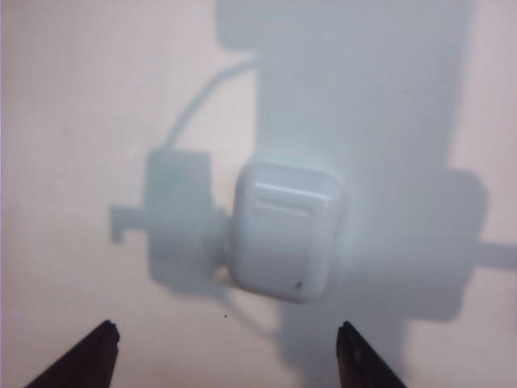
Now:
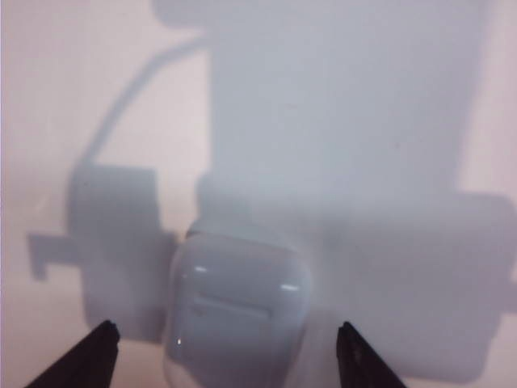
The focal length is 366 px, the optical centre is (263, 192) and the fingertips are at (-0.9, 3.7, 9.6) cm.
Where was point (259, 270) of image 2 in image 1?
[302, 183]
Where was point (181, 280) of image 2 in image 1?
[244, 192]
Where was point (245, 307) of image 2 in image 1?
[293, 208]
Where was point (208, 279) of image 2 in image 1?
[265, 188]
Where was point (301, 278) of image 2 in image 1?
[334, 193]
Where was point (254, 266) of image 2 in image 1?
[298, 180]
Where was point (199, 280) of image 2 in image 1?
[258, 190]
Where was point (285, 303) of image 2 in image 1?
[322, 206]
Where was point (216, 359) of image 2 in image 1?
[270, 251]
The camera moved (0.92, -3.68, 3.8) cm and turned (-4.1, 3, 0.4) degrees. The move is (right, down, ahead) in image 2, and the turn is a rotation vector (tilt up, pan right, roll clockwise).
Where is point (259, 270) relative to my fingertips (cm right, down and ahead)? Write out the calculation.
In image 1: (302, 183)
Lens distortion: small
Corrected for the turn = (302, 183) rotated by (4.1, -3, -0.4) degrees = (283, 157)
Parallax in y = 157 - 270 = -113 px
Pixels from centre = 157 - 192 = -35 px
Depth = (focal length * move down - pixels from centre * move ahead) / parallax = (366 * (-3.68) - (-35) * 3.8) / (-113) = (-1346.88 - (-133)) / (-113) = -1213.88 / (-113) = 10.7 cm
Right of the camera = (x - centre x) * depth / focal length = (259 - 263) * 10.7 / 366 = -0.1 cm
Down from the camera = (y - centre y) * depth / focal length = (270 - 192) * 10.7 / 366 = 2.3 cm
From the fingertips = (right, down, depth) - fingertips = (-0.1, 2.3, 10.7) - (-0.9, 3.7, 9.6) = (0.8, -1.4, 1.1) cm
Between the fingers? no
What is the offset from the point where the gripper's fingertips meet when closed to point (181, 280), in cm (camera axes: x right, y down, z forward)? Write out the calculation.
In image 1: (244, 192)
Lens distortion: small
Corrected for the turn = (244, 192) rotated by (4.1, -3, -0.4) degrees = (225, 166)
Parallax in y = 166 - 280 = -114 px
Pixels from centre = 166 - 192 = -26 px
Depth = (focal length * move down - pixels from centre * move ahead) / parallax = (366 * (-3.68) - (-26) * 3.8) / (-114) = (-1346.88 - (-98.8)) / (-114) = -1248.08 / (-114) = 10.9 cm
Right of the camera = (x - centre x) * depth / focal length = (181 - 263) * 10.9 / 366 = -2.4 cm
Down from the camera = (y - centre y) * depth / focal length = (280 - 192) * 10.9 / 366 = 2.6 cm
From the fingertips = (right, down, depth) - fingertips = (-2.4, 2.6, 10.9) - (-0.9, 3.7, 9.6) = (-1.5, -1.1, 1.3) cm
Between the fingers? no
